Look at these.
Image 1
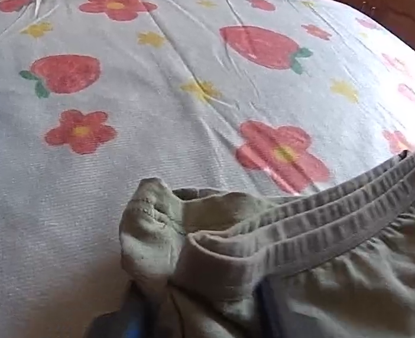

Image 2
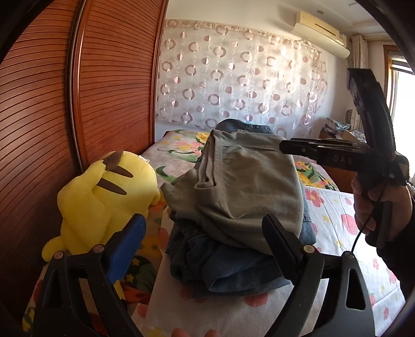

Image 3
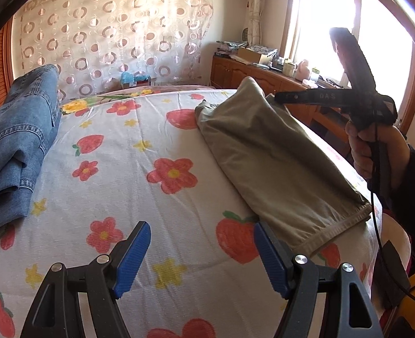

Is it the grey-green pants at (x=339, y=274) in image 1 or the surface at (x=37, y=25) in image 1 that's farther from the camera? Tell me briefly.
The surface at (x=37, y=25) in image 1 is more distant.

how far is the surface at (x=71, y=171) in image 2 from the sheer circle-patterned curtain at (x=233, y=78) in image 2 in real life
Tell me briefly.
The distance is about 68.6 inches.

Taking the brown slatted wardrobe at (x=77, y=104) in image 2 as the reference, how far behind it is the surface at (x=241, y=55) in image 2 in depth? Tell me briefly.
39.3 inches.

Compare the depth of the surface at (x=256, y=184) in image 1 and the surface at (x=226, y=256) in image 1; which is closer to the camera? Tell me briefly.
the surface at (x=226, y=256) in image 1

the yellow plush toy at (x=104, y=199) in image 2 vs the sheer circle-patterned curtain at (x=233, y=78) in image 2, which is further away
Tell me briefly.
That's the sheer circle-patterned curtain.

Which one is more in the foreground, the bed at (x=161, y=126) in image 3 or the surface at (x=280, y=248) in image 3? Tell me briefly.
It looks like the surface at (x=280, y=248) in image 3 is nearer.

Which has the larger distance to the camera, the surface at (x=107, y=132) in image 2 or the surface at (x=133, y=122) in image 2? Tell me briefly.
The surface at (x=133, y=122) in image 2, by depth.

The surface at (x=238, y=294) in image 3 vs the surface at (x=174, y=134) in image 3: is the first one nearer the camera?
yes

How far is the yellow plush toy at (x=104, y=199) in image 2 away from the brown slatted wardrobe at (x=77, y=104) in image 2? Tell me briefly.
About 14.7 inches, straight-line.

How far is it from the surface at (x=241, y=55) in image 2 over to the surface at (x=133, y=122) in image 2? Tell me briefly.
Best guess: 56.8 inches.

